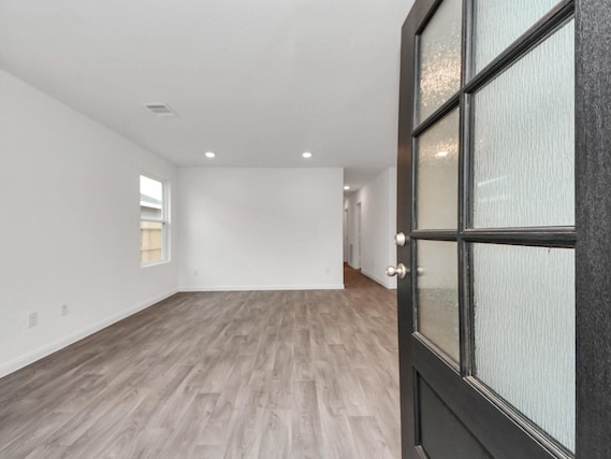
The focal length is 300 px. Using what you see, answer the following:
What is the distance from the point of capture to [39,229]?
8.77ft

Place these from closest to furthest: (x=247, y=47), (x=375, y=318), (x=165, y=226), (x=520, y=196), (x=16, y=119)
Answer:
1. (x=520, y=196)
2. (x=247, y=47)
3. (x=16, y=119)
4. (x=375, y=318)
5. (x=165, y=226)

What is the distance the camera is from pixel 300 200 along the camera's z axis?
19.1 feet

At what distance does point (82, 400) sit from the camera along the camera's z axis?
1990mm

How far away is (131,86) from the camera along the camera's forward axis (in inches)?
102

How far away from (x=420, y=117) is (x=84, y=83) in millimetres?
2879

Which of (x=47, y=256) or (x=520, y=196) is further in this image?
(x=47, y=256)

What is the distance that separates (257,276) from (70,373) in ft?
11.6

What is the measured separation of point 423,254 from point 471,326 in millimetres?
268

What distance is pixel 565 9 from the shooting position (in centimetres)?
45

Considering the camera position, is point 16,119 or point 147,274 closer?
point 16,119

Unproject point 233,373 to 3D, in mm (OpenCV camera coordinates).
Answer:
(-558, 1122, 2352)

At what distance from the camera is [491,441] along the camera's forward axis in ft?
1.99

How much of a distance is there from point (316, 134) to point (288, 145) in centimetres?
61

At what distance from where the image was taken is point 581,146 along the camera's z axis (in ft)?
1.36

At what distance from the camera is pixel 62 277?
2.92 metres

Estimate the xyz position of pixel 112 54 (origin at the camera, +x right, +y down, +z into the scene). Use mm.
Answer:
(-1364, -1239, 2136)

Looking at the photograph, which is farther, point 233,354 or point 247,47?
point 233,354

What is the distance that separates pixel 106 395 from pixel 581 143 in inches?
106

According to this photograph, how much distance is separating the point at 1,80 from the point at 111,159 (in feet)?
4.50

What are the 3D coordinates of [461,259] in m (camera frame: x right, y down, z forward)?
(0.38, 0.07, 0.73)

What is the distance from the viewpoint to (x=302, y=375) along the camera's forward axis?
230 cm

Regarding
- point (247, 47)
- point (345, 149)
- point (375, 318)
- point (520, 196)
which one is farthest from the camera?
point (345, 149)
